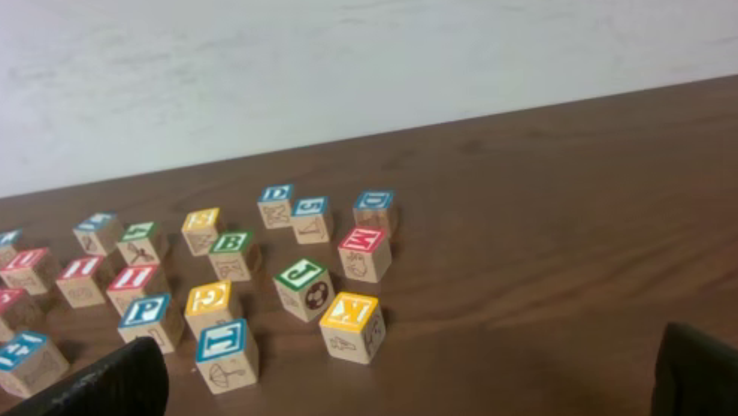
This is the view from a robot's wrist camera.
pixel (339, 165) to pixel (218, 267) depth separation	158 millimeters
pixel (220, 394) to pixel (339, 165) dist	306 millimeters
pixel (565, 193) rearward offset from pixel (220, 394)	115 millimeters
more distant of pixel (181, 403) / pixel (507, 56)	pixel (507, 56)
